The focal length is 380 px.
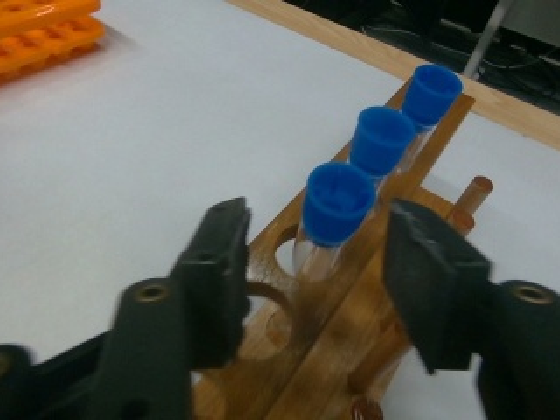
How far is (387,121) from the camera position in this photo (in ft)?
0.359

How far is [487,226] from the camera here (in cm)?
25.4

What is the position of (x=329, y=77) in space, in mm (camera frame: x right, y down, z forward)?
(47, -124, 356)

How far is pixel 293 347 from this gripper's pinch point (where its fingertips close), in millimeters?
33

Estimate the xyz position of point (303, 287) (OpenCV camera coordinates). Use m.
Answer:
(0.007, 0.024, 0.116)

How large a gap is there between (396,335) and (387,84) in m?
0.288

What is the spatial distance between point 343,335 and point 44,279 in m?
0.158

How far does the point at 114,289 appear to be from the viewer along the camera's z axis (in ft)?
0.658

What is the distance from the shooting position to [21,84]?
0.306 m

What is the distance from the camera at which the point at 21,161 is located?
0.253 m

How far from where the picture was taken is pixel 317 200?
7.4 centimetres

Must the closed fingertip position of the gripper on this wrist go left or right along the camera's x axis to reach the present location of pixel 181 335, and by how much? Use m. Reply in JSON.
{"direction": "left", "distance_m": 0.024}

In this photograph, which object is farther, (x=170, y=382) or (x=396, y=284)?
(x=396, y=284)

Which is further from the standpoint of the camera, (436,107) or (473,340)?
(436,107)

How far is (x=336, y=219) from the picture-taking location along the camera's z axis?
0.239 feet

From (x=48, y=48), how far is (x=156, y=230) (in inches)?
8.01

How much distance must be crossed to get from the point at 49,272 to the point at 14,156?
0.338 feet

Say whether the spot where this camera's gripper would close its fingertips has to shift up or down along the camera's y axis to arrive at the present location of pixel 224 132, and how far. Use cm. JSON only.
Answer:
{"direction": "up", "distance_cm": 6.6}

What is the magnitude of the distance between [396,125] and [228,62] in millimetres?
284

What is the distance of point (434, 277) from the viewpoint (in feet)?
0.234

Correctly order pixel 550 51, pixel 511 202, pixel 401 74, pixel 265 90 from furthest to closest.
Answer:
pixel 550 51 > pixel 401 74 > pixel 265 90 > pixel 511 202

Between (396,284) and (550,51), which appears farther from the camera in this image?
(550,51)

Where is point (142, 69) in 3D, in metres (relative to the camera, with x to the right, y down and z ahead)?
(-0.122, -0.125, 0.336)

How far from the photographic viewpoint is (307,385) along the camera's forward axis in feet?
0.541

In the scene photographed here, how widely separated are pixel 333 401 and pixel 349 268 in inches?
2.92

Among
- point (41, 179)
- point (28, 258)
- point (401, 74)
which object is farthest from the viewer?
point (401, 74)

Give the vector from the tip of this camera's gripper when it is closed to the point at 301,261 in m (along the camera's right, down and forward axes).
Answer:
(-0.002, 0.009, 0.001)
